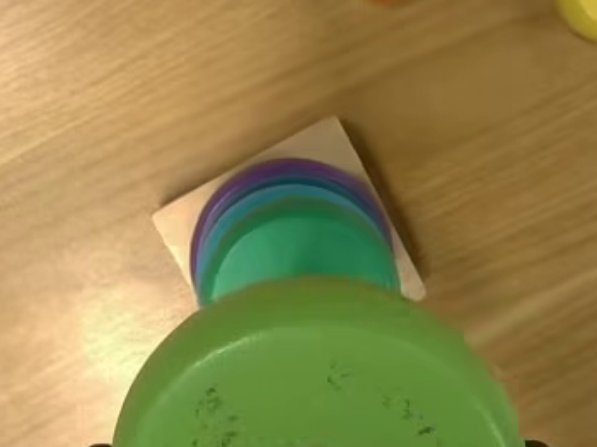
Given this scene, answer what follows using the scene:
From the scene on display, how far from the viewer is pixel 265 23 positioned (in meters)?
0.276

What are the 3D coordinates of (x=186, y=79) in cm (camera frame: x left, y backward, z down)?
(4.6, -27.8, -5.9)

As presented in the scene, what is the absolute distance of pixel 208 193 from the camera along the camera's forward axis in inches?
10.38

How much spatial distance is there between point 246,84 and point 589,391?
20.7cm

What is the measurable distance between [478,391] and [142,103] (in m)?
0.233

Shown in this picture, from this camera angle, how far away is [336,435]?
0.074 m

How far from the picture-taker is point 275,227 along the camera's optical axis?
184mm

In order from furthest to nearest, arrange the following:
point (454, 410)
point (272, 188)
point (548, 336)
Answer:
point (548, 336) → point (272, 188) → point (454, 410)

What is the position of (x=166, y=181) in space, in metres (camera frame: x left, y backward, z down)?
(0.056, -0.283, -0.018)

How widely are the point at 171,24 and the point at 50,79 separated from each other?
0.055m

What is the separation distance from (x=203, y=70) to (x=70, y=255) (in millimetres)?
97

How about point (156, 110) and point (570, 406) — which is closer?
point (156, 110)

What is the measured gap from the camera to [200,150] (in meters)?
0.282

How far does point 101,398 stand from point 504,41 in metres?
0.232

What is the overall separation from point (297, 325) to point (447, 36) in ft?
0.761

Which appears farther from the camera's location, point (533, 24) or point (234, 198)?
point (533, 24)

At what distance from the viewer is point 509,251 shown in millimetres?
292

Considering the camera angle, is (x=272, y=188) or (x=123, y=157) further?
(x=123, y=157)

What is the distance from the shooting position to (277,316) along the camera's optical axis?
0.250ft

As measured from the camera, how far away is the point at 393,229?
27.2 centimetres

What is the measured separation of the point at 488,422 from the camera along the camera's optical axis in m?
0.072

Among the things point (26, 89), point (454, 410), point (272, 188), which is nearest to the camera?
point (454, 410)

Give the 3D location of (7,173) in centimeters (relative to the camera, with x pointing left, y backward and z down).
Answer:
(12.2, -28.1, -2.1)
